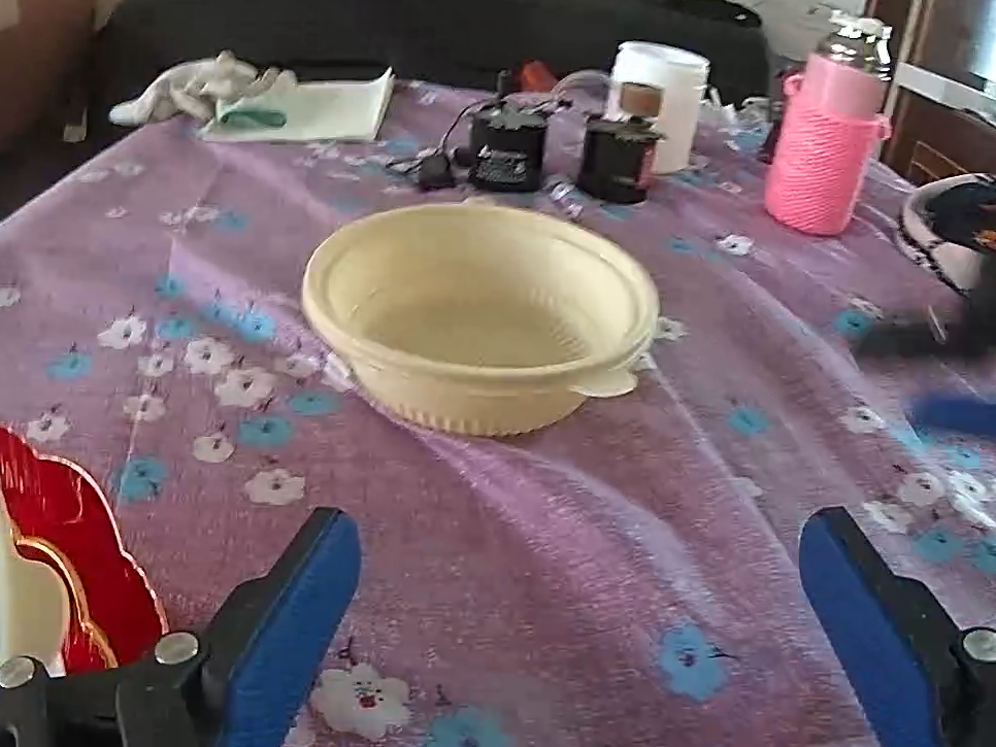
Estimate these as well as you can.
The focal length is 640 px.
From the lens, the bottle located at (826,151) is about 46.7cm away.
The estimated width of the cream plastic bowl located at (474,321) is 13.9cm.
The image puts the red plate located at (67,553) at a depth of 12.2cm.
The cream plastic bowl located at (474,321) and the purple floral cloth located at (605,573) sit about 15.2cm from each other.
